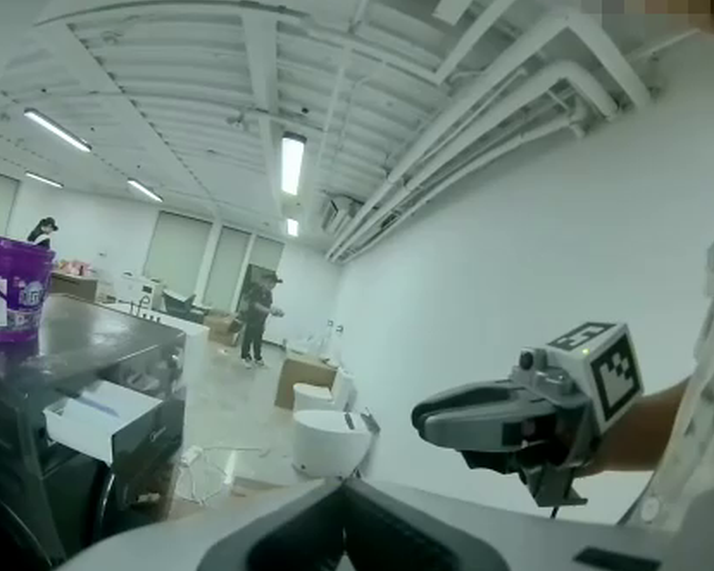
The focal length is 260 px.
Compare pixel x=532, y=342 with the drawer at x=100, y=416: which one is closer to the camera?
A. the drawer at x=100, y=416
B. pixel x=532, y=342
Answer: A. the drawer at x=100, y=416
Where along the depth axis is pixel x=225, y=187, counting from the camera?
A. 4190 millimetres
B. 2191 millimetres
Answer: A. 4190 millimetres
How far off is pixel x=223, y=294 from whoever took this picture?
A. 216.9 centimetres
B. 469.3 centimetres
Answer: B. 469.3 centimetres
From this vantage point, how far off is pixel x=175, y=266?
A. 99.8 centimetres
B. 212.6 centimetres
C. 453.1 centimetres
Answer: C. 453.1 centimetres
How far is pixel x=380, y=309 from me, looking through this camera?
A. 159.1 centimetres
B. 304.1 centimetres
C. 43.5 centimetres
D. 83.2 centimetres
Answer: B. 304.1 centimetres
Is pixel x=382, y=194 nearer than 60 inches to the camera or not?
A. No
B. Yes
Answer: A. No
